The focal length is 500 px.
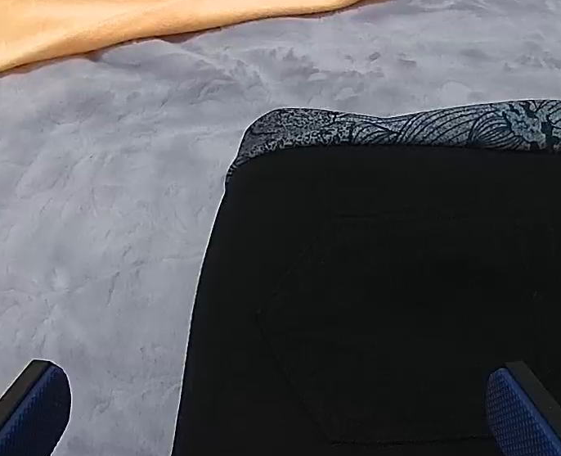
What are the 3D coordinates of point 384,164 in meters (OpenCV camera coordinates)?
(0.045, -0.028, 0.216)

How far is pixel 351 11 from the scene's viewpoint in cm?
40.8

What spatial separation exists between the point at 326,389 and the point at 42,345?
160mm

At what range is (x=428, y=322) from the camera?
0.17m

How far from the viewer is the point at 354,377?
16.5cm

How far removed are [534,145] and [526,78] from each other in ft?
0.49

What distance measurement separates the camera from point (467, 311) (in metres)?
0.17

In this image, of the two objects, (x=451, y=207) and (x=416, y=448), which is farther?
(x=451, y=207)

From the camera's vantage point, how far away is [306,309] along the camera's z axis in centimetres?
18.4

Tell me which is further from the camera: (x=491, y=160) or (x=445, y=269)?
(x=491, y=160)

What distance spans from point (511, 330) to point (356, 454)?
0.07 m

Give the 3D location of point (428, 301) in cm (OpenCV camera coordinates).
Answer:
(5.4, 2.7, 17.7)

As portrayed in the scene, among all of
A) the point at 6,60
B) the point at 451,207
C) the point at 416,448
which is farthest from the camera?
the point at 6,60

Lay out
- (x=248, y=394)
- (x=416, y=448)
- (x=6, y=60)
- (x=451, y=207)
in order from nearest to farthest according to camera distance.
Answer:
(x=416, y=448), (x=248, y=394), (x=451, y=207), (x=6, y=60)

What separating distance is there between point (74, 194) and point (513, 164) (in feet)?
0.85

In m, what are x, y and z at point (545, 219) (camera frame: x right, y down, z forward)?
(0.110, -0.003, 0.189)

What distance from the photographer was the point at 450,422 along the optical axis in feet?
0.49

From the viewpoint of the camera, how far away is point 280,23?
0.40 m

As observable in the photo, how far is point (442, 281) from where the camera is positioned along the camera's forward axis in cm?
18.1

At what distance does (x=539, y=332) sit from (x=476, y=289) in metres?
0.03

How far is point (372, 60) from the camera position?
35.7cm

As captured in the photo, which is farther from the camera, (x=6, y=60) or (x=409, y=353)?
(x=6, y=60)

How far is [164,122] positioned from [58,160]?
0.269ft
